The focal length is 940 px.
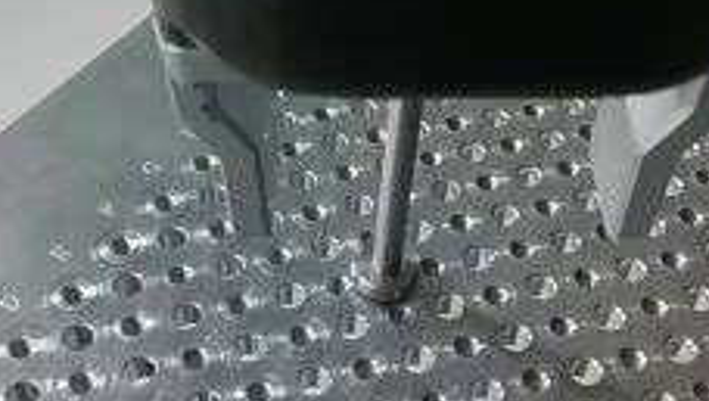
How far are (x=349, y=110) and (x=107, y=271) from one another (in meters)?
0.099

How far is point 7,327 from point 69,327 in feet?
0.053

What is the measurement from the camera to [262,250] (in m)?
0.277

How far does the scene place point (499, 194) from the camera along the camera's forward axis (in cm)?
29.9

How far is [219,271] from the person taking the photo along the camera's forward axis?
27.1 cm

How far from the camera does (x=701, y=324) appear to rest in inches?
10.56

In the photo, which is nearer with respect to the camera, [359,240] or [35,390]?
[35,390]

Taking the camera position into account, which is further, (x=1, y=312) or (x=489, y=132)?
(x=489, y=132)

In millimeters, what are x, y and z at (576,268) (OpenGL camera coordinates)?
(66, -20, -279)

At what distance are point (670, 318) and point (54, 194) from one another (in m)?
0.184

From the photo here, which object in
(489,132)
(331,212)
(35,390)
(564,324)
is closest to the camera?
(35,390)

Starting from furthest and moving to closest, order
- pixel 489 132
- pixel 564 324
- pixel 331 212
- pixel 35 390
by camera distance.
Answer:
pixel 489 132 > pixel 331 212 > pixel 564 324 > pixel 35 390

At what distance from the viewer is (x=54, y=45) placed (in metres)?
1.429

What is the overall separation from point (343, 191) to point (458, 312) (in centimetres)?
5.5

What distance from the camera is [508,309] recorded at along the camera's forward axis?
26.8 cm

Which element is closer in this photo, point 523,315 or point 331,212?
point 523,315

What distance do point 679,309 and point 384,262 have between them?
3.38 inches

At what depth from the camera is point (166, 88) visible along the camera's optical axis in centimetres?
32.3

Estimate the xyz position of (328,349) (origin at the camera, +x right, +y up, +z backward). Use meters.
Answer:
(-0.007, -0.040, -0.256)

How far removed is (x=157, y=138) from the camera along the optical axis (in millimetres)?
306

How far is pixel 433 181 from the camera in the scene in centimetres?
30.0

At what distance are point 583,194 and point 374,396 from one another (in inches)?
3.97

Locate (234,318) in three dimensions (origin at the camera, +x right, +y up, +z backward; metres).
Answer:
(-0.033, -0.032, -0.261)
